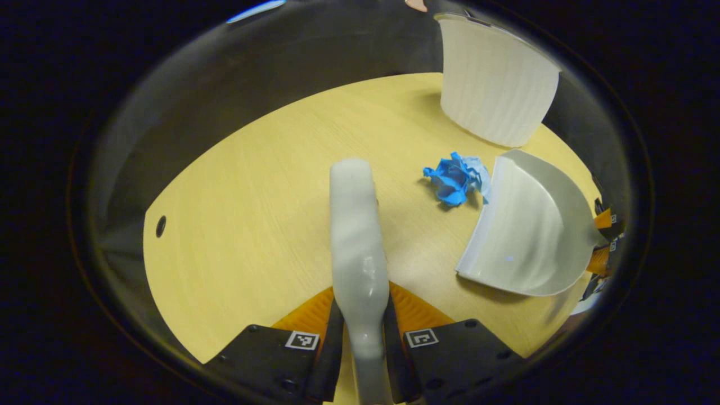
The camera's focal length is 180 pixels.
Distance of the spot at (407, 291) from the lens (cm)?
about 12cm
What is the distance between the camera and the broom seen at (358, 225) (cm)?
about 13cm
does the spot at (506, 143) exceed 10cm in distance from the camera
yes
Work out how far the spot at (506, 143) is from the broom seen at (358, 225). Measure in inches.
about 11in
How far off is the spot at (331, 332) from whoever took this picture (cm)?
about 8cm
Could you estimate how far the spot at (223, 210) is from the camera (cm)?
about 20cm
